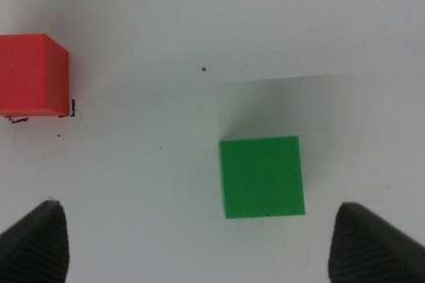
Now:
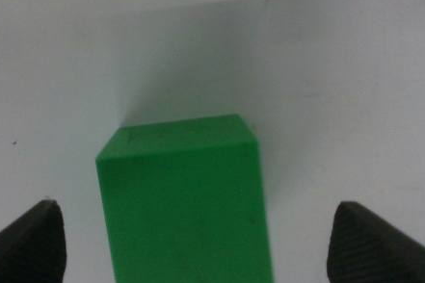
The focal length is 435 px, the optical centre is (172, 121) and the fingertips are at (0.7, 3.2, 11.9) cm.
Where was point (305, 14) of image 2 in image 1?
[323, 87]
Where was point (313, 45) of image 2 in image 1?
[327, 103]
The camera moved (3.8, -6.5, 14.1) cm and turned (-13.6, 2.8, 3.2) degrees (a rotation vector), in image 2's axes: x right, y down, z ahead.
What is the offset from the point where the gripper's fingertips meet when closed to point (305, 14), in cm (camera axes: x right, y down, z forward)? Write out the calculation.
In image 1: (323, 87)
Lens distortion: small
Corrected for the turn = (323, 87) rotated by (13.6, -2.8, -3.2) degrees = (301, -28)
Parallax in y = -28 - 14 = -42 px
Pixels from centre = -28 - 121 = -149 px
Depth = (focal length * move down - pixels from centre * move ahead) / parallax = (435 * (-6.5) - (-149) * 14.1) / (-42) = (-2827.5 - (-2100.9)) / (-42) = -726.6 / (-42) = 17.3 cm
Right of the camera = (x - centre x) * depth / focal length = (305 - 172) * 17.3 / 435 = 5.3 cm
Down from the camera = (y - centre y) * depth / focal length = (14 - 121) * 17.3 / 435 = -4.3 cm
Offset = (right, down, depth) - fingertips = (5.3, -4.3, 17.3) - (0.7, 3.2, 11.9) = (4.6, -7.5, 5.4) cm
Between the fingers? no
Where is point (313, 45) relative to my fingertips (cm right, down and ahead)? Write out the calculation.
In image 1: (327, 103)
Lens distortion: small
Corrected for the turn = (327, 103) rotated by (13.6, -2.8, -3.2) degrees = (305, -11)
Parallax in y = -11 - 45 = -56 px
Pixels from centre = -11 - 121 = -132 px
Depth = (focal length * move down - pixels from centre * move ahead) / parallax = (435 * (-6.5) - (-132) * 14.1) / (-56) = (-2827.5 - (-1861.2)) / (-56) = -966.3 / (-56) = 17.3 cm
Right of the camera = (x - centre x) * depth / focal length = (313 - 172) * 17.3 / 435 = 5.6 cm
Down from the camera = (y - centre y) * depth / focal length = (45 - 121) * 17.3 / 435 = -3.0 cm
Offset = (right, down, depth) - fingertips = (5.6, -3.0, 17.3) - (0.7, 3.2, 11.9) = (4.9, -6.2, 5.4) cm
Between the fingers? no
